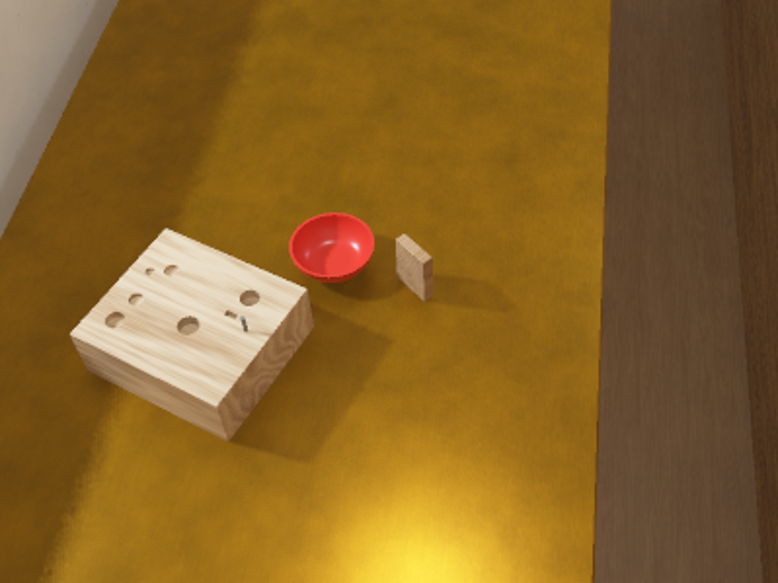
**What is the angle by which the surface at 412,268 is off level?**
89°.

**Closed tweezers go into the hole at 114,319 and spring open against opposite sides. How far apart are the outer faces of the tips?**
19 mm.

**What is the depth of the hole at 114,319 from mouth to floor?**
8 mm.

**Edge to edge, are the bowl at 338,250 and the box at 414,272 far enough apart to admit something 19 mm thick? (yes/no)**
Yes.

